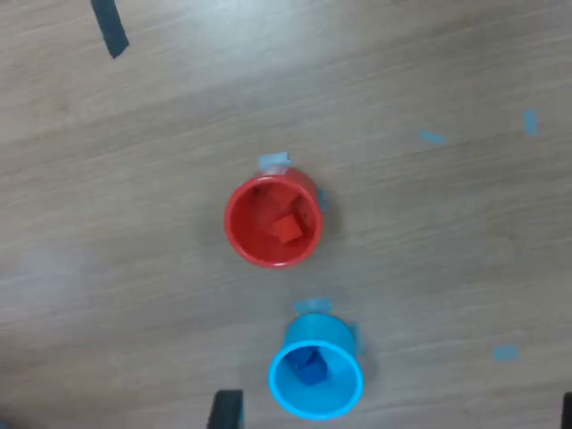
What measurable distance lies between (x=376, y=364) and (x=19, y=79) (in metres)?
0.504

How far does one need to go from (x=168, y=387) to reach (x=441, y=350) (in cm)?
33.8

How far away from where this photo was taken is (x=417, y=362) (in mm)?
640

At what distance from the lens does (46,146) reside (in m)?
0.599

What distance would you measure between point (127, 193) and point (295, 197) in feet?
0.617

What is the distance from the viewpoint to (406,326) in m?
0.626

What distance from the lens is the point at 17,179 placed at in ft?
2.024

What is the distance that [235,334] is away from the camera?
657 millimetres

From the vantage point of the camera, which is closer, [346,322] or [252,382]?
[346,322]

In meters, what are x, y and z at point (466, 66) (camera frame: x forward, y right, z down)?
(0.521, 0.171, -0.142)

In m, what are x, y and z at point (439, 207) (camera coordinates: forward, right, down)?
(0.572, 0.161, -0.009)

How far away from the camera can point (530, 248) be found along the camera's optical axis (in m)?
0.577

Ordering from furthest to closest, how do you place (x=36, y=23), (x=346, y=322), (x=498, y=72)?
(x=346, y=322), (x=36, y=23), (x=498, y=72)

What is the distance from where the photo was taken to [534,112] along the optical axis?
0.528 metres

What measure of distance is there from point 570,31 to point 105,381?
65.0 centimetres

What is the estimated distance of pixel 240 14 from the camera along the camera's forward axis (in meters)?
0.528

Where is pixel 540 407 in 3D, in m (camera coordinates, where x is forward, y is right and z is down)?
(0.642, 0.296, 0.222)

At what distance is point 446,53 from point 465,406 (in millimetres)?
407

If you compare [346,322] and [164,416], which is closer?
[346,322]

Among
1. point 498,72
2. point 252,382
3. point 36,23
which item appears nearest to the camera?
point 498,72

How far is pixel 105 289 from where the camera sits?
2.147 feet

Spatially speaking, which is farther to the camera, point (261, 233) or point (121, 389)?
point (121, 389)

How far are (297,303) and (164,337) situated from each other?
0.173 m
